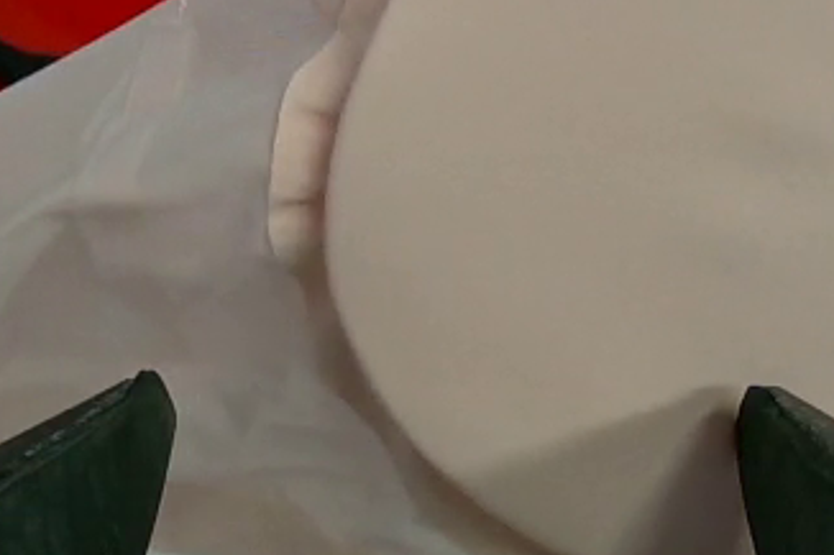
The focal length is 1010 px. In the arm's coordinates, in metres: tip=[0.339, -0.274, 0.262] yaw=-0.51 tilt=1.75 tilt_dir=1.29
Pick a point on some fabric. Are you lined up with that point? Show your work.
Fabric: pixel (438, 525)
Going straight down, the gripper lands at: (450, 401)
Gap right in the image ~ 0.012 m
Gap up in the image ~ -0.011 m
Image right, in the arm's axes = (cos(yaw), sin(yaw)) = (cos(-0.51), sin(-0.51)) = (0.873, -0.488)
Image up, in the arm's axes = (-sin(yaw), cos(yaw)) = (0.488, 0.873)
Move = gap right * image right + gap up * image up = 0.012 * (0.873, -0.488) + (-0.011) * (0.488, 0.873) = (0.005, -0.015) m
Goal = tip + move = (0.339, -0.274) + (0.005, -0.015) = (0.344, -0.289) m
Distance to move = sqrt(0.005**2 + (-0.015)**2) = 0.016 m
Lined up (within 0.02 m)? 0.016 < 0.02, so yes
